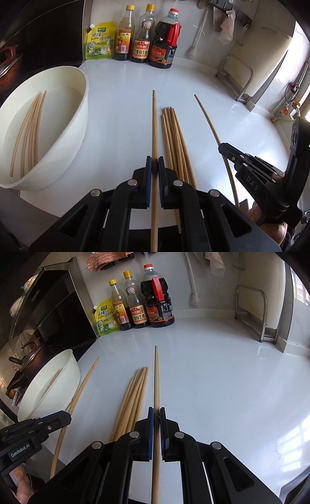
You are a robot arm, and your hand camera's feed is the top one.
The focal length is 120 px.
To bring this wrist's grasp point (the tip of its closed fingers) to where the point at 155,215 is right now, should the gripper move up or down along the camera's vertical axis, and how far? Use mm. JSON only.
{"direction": "down", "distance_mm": 49}

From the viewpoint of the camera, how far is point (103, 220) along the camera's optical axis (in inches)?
2.08

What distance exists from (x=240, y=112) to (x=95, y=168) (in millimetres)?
508

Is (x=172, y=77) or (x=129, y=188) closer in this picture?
(x=129, y=188)

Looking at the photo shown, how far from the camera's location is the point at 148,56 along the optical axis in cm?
42.2

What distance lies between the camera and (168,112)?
0.899ft

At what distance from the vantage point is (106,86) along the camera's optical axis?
29.5 centimetres

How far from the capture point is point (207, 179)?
0.195 meters

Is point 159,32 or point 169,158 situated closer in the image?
point 169,158

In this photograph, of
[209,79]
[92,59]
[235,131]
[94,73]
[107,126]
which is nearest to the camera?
[107,126]

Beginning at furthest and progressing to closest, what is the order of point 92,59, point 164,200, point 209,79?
1. point 209,79
2. point 92,59
3. point 164,200

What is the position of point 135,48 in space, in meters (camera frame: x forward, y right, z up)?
(0.376, -0.074, 0.313)

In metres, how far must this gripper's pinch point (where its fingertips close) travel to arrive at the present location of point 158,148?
0.085

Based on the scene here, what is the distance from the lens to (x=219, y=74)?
52.6 centimetres

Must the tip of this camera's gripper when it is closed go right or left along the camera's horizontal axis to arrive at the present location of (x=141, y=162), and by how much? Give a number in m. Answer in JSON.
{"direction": "left", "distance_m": 0.023}

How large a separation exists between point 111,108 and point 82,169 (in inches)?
5.79

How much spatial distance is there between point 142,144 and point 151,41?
40.0 centimetres

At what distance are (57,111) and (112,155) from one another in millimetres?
158

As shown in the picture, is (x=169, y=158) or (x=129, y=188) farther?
(x=169, y=158)

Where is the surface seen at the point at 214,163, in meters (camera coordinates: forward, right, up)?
(0.220, 0.126, -0.070)

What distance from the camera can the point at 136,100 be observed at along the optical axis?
0.925 feet

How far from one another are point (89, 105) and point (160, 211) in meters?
0.258

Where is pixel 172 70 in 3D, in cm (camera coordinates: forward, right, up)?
(43.3, 7.0, 23.7)

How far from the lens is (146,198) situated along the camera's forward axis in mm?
65

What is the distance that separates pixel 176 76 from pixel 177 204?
17.07 inches

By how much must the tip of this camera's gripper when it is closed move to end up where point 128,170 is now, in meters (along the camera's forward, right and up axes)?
(0.049, -0.041, -0.031)

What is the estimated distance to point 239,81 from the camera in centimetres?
40.0
